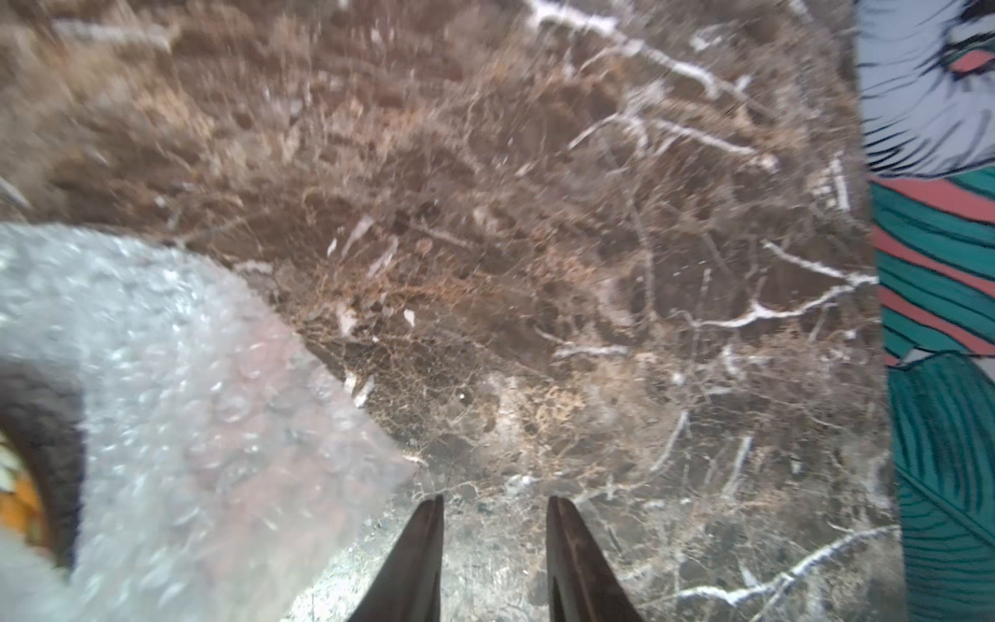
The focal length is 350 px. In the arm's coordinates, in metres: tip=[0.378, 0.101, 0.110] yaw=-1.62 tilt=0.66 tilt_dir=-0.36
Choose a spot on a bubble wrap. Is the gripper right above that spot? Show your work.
Bubble wrap: at (240, 465)
Where the gripper would land: (453, 452)
Offset right in the picture ≈ -0.096 m
Offset up in the picture ≈ -0.002 m
Picture right, in the arm's axes = (cos(yaw), sin(yaw)) = (cos(-1.62), sin(-1.62)) = (-0.049, -0.999)
Picture up, in the arm's axes = (-sin(yaw), cos(yaw)) = (0.999, -0.049)
Move = offset right * picture right + offset up * picture up = -0.096 * (-0.049, -0.999) + (-0.002) * (0.999, -0.049) = (0.003, 0.096) m
New position = tip + move = (0.378, 0.101) + (0.003, 0.096) = (0.381, 0.197) m
Distance to move = sqrt(0.003^2 + 0.096^2) = 0.096 m
Lined up (within 0.02 m)? 0.096 >= 0.02, so no
